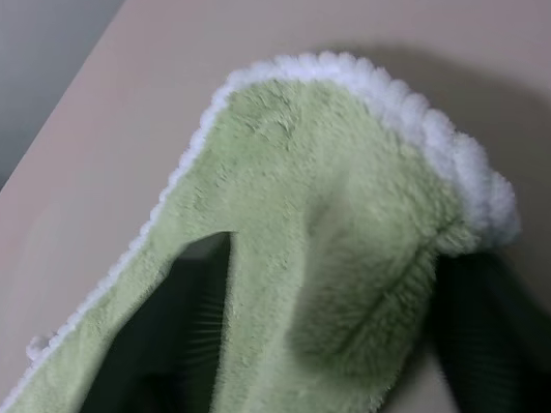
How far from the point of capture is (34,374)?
0.238 metres

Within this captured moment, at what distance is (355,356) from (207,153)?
0.095m

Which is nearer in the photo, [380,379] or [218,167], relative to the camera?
[380,379]

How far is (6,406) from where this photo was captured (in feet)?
0.820

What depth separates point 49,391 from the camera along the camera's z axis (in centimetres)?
22.1

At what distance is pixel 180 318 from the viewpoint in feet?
0.224

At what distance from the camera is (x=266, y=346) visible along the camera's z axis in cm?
11.6

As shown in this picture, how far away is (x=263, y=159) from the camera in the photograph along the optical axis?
0.448ft

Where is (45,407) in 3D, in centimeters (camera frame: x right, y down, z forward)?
(-12.4, 10.9, 21.9)

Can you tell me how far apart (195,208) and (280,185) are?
4.4 centimetres

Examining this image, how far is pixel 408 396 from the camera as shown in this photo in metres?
0.084

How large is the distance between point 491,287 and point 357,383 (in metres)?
0.036

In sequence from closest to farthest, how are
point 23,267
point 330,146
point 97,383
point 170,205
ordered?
1. point 97,383
2. point 330,146
3. point 170,205
4. point 23,267

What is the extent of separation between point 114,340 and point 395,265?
0.170ft

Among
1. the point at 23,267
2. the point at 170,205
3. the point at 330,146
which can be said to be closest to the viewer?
the point at 330,146

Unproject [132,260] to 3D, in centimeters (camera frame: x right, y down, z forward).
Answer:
(-6.7, 2.5, 19.1)

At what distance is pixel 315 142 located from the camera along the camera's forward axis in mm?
119

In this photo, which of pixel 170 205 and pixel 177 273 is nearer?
pixel 177 273

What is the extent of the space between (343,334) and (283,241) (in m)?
0.045

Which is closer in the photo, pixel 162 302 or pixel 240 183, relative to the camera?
pixel 162 302

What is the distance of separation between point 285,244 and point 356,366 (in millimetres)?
46

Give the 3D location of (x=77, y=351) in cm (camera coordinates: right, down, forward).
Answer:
(-10.2, 7.5, 20.9)

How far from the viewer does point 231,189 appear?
0.146 metres
